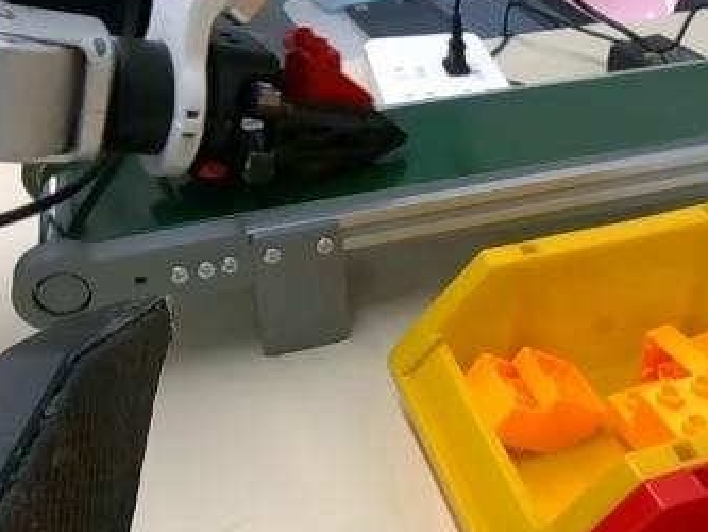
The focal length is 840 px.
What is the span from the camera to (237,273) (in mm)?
353

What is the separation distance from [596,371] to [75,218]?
232mm

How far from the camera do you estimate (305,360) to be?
0.39 meters

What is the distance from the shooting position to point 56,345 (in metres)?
0.08

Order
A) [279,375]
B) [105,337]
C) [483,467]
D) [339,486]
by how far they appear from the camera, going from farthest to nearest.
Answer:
[279,375] > [339,486] > [483,467] > [105,337]

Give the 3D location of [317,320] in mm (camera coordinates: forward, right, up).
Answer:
(383, -16, -25)

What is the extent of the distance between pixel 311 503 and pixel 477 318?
9.6 cm

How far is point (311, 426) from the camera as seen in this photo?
0.36m

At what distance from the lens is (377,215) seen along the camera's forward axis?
36.5 centimetres

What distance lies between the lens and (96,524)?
0.08 meters

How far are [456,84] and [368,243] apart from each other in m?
0.26

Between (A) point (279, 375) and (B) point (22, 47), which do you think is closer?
(B) point (22, 47)

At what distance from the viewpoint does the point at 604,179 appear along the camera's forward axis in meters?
0.39

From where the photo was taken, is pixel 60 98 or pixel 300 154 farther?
pixel 300 154

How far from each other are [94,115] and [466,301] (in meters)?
0.16

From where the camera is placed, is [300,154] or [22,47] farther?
[300,154]

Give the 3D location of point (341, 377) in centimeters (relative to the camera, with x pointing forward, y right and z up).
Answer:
(37.7, -0.5, -5.0)

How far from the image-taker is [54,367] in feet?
0.25

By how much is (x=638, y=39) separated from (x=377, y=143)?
345 mm

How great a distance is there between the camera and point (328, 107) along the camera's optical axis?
36.1 cm

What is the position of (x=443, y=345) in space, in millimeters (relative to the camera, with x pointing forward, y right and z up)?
(330, 35, -31)

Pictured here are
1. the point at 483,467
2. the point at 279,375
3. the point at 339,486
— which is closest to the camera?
the point at 483,467

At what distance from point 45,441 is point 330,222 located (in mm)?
291
